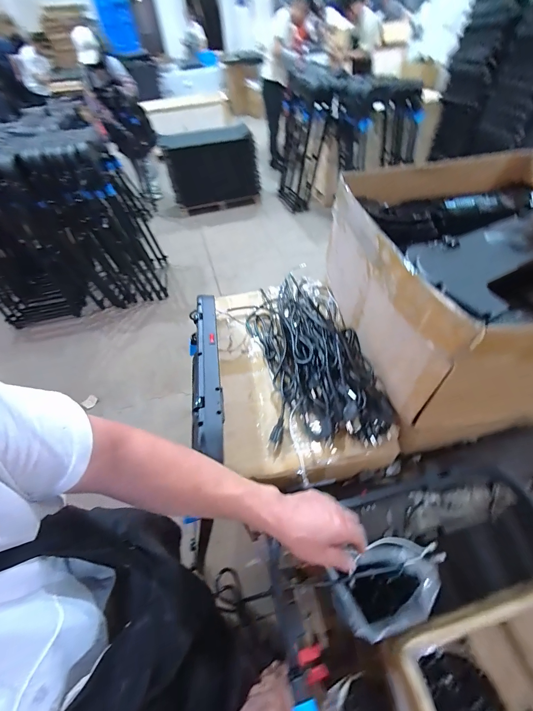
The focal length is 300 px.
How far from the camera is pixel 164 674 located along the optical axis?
0.454 m

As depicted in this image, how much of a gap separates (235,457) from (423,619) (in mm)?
416

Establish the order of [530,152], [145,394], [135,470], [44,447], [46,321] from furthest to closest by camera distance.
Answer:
[46,321] → [145,394] → [530,152] → [135,470] → [44,447]

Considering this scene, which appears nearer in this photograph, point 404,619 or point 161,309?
point 404,619

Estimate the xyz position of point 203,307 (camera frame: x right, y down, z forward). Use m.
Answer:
(-0.153, -0.116, 0.719)

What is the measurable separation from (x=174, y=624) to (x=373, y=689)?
0.371 metres

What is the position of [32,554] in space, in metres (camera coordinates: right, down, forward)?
(-0.203, 0.173, 0.259)

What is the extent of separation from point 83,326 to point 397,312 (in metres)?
2.415

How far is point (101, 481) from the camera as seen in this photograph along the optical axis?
366mm

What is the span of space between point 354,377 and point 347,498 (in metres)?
0.229

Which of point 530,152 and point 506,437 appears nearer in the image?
point 506,437

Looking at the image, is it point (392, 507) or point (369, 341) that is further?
point (369, 341)

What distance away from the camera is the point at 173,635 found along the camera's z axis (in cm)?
50.6

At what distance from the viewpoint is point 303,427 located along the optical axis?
2.011 feet

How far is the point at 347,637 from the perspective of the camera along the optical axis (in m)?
0.610

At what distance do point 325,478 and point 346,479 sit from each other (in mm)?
49

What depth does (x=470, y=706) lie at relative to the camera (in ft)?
1.616

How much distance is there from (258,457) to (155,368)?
160.9 centimetres

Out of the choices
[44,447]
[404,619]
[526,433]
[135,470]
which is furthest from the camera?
[526,433]

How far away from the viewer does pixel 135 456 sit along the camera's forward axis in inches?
15.05

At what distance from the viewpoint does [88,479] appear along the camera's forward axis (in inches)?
14.13

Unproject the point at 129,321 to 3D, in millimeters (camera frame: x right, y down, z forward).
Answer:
(-1051, -261, 2295)

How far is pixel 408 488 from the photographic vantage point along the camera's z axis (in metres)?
0.571
